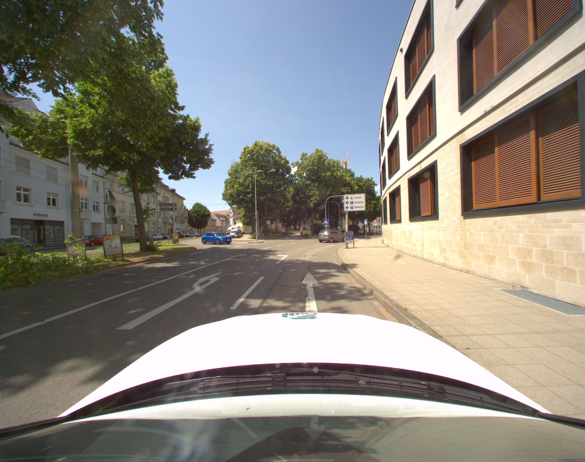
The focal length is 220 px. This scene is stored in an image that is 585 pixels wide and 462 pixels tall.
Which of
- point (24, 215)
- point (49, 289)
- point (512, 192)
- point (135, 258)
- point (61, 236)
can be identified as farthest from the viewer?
point (61, 236)

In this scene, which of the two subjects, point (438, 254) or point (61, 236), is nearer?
point (438, 254)

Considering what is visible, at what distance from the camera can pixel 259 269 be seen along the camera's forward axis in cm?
893

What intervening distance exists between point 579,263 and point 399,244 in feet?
31.5

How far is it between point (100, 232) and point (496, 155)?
48590 mm

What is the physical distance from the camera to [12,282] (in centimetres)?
619

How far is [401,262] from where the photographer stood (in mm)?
8729

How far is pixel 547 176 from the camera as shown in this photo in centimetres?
425

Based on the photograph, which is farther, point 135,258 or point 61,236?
point 61,236

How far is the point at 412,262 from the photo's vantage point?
854cm

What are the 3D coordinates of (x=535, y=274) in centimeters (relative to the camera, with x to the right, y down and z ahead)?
(466, 87, 426)

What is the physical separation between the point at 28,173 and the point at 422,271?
128ft

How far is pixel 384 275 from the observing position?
6531 mm

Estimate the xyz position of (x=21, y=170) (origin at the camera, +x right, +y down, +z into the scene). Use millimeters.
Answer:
(-29740, -6295, 23668)

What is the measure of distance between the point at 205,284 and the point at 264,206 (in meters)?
30.5

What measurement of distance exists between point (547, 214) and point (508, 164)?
155cm

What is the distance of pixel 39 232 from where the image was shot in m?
26.0

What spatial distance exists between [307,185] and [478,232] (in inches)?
1336

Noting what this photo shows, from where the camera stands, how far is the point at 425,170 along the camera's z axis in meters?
9.12

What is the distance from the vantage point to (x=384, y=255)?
1110cm

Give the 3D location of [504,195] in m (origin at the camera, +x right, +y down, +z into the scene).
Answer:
(4.86, -0.79, 5.12)

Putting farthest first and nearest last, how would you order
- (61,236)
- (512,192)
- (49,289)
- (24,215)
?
1. (61,236)
2. (24,215)
3. (49,289)
4. (512,192)

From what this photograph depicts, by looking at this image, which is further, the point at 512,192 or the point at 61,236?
the point at 61,236
